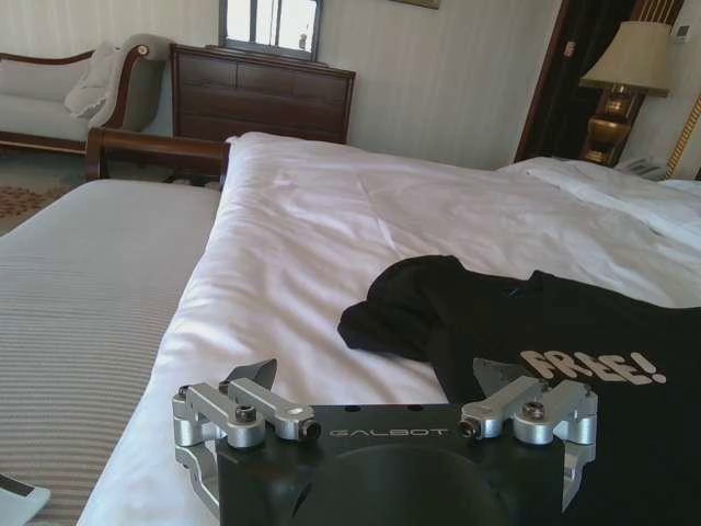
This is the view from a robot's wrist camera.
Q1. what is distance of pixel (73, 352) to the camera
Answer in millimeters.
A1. Estimated at 636 mm.

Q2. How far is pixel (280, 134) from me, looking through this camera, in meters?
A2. Somewhere near 2.911 m.

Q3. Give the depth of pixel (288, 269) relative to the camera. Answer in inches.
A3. I'd estimate 23.9 in.

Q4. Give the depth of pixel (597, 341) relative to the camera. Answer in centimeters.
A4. I'd estimate 55.2 cm.

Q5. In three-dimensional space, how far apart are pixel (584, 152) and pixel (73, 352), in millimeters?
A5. Somewhere around 2786 mm.

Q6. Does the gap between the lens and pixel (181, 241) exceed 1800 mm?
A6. no

